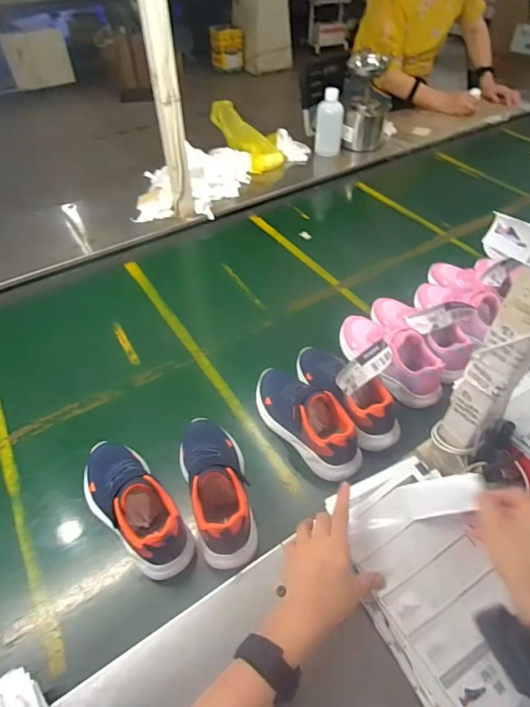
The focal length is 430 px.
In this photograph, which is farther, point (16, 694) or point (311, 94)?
point (311, 94)

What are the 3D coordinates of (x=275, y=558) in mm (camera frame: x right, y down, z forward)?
(14, 255, 534)

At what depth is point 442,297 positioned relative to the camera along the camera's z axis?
2.744 feet

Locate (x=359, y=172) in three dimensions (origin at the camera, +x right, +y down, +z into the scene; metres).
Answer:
(0.306, -0.584, 1.383)

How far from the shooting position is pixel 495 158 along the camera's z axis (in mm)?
1573

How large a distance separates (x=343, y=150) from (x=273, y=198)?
344mm

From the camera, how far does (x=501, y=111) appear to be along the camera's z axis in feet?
4.945

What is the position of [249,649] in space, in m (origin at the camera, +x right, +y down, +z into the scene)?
(-0.015, 0.282, 0.408)

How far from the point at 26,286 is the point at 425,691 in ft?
3.214

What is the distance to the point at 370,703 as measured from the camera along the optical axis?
1.494 ft

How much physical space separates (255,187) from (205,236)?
247mm

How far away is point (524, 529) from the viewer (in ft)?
1.385

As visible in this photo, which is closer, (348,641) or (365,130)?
(348,641)

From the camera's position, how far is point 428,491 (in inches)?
20.56

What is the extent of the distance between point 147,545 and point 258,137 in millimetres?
1127

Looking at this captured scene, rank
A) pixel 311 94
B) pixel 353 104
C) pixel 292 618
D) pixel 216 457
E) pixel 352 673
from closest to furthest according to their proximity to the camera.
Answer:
pixel 292 618, pixel 352 673, pixel 216 457, pixel 353 104, pixel 311 94

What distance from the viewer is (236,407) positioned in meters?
0.737

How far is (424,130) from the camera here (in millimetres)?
1403

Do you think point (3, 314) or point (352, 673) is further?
point (3, 314)

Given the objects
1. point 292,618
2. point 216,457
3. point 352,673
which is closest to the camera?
point 292,618

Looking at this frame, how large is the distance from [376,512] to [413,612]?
11.1 cm

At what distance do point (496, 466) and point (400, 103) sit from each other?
1483mm

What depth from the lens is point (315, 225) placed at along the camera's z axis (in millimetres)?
1411
